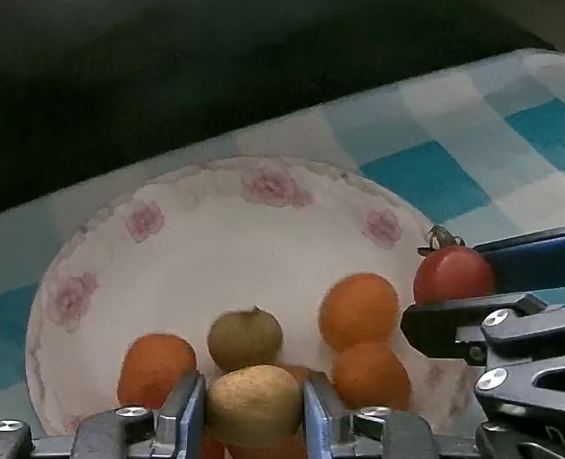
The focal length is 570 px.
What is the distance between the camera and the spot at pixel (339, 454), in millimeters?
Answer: 99 millimeters
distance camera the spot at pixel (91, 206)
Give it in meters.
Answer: 0.288 meters
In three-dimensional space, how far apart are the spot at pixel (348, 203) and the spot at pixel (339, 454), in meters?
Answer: 0.170 meters
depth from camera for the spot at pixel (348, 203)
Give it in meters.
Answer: 0.259 meters
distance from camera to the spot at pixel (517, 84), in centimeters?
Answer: 35.8 centimeters
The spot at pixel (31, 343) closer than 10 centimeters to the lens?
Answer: No
